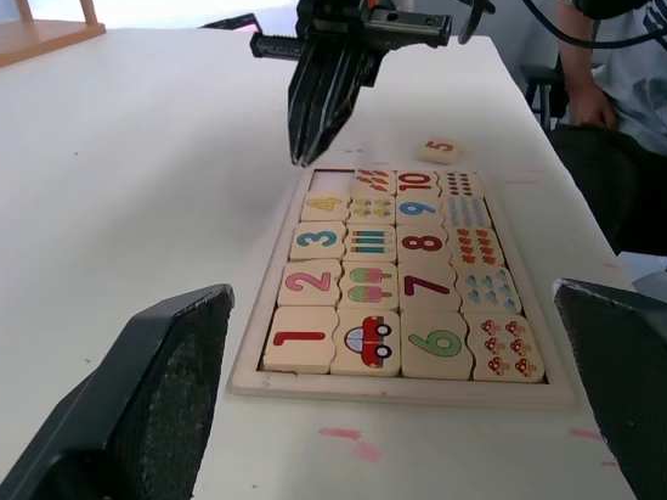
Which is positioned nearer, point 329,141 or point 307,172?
point 329,141

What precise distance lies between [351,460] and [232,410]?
0.155 ft

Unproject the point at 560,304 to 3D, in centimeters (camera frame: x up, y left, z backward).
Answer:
(-1.1, -4.8, -9.8)

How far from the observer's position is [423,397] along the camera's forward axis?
0.583 ft

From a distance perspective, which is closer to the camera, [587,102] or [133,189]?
[133,189]

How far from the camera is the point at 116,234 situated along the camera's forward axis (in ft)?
0.899

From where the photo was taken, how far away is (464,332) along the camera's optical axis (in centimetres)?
20.2

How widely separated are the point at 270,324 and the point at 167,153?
0.691 ft

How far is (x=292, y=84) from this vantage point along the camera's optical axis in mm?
260

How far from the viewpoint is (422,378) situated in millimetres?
185

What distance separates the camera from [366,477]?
0.504 feet

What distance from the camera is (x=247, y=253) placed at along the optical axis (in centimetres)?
25.6

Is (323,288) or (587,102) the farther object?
(587,102)

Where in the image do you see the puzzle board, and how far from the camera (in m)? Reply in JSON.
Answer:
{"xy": [386, 391], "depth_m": 0.180}

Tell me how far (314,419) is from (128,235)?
163 millimetres

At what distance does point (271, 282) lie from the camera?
234 millimetres

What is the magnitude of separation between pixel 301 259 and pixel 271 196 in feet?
0.248

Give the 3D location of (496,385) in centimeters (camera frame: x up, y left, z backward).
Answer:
(-5.2, -6.2, -18.1)

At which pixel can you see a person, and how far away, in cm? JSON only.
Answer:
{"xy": [655, 65], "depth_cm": 86.4}
